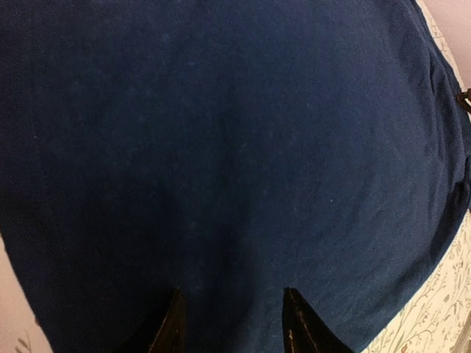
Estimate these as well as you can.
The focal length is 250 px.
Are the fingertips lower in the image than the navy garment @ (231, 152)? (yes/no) yes
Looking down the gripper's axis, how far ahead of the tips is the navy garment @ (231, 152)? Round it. 0.04 m
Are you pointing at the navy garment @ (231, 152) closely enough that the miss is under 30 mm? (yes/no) no
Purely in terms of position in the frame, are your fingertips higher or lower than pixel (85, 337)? higher
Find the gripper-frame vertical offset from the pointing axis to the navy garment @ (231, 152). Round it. up by 0.05 m
